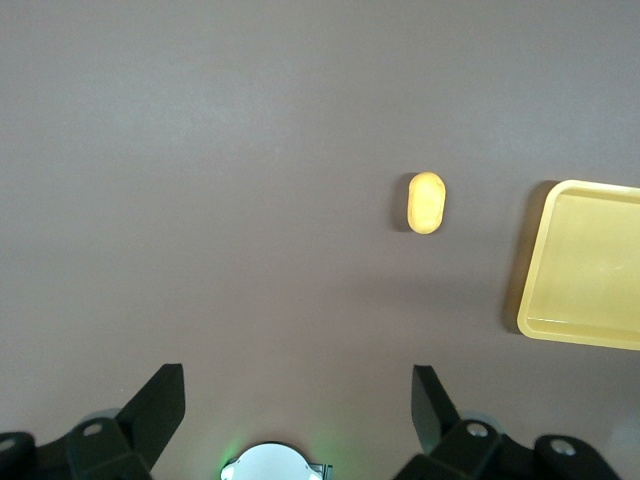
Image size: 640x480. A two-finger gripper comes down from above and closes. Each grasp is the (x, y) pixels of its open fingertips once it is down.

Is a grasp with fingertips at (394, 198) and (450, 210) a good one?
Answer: Yes

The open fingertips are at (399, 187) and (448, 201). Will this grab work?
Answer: Yes

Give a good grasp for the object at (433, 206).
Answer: [[401, 201], [446, 203]]

